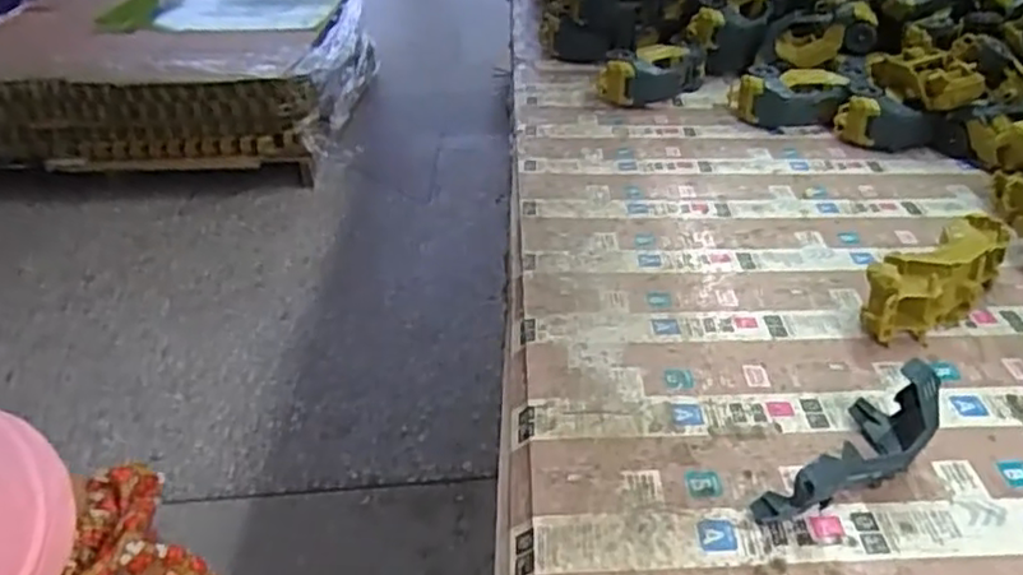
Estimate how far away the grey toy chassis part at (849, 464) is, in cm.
44.5
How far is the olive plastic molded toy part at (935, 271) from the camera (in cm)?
59.7
